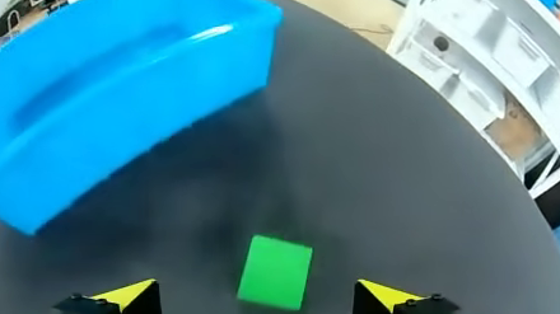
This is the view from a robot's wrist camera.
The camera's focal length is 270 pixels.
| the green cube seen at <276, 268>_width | 28mm |
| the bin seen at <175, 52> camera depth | 120mm |
